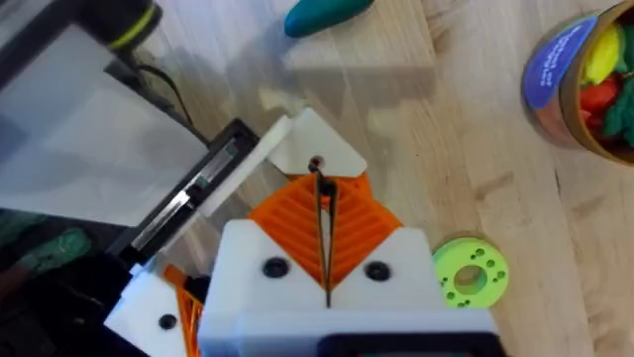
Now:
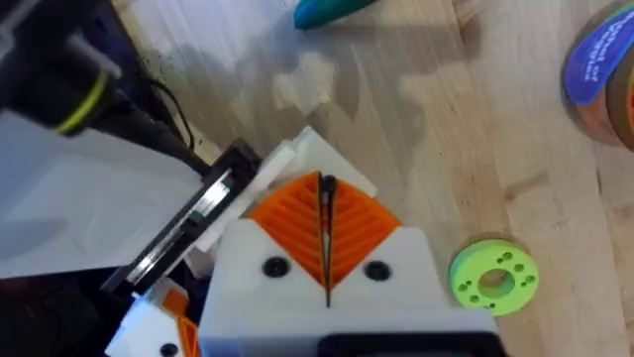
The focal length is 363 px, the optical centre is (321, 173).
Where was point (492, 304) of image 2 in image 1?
[467, 301]
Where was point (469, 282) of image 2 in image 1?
[445, 278]
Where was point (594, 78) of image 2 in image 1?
[549, 83]
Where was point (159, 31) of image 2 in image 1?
[154, 33]
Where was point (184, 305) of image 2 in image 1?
[183, 281]
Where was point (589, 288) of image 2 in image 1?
[554, 284]
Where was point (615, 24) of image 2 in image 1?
[563, 37]
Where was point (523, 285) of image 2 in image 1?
[495, 280]
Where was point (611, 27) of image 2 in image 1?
[560, 40]
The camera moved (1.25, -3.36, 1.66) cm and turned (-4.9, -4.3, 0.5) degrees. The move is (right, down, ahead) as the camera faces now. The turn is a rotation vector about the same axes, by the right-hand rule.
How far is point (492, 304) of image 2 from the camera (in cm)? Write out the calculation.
Same point in image 1: (467, 301)
Lens distortion: small
Without the rotation = (467, 301) rotated by (4.9, 4.3, -0.5) degrees = (496, 269)
Parallax in y = 269 - 304 = -35 px
Pixels from centre = 269 - 173 = 96 px
Depth = (focal length × move down - pixels from centre × move ahead) / parallax = (363 × (-3.36) - 96 × 1.66) / (-35) = (-1219.68 - 159.36) / (-35) = -1379.04 / (-35) = 39.4 cm
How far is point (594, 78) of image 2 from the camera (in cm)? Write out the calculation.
Same point in image 1: (549, 83)
Lens distortion: small
Without the rotation = (549, 83) rotated by (4.9, 4.3, -0.5) degrees = (595, 41)
Parallax in y = 41 - 78 = -37 px
Pixels from centre = 41 - 173 = -132 px
Depth = (focal length × move down - pixels from centre × move ahead) / parallax = (363 × (-3.36) - (-132) × 1.66) / (-37) = (-1219.68 - (-219.12)) / (-37) = -1000.56 / (-37) = 27.0 cm
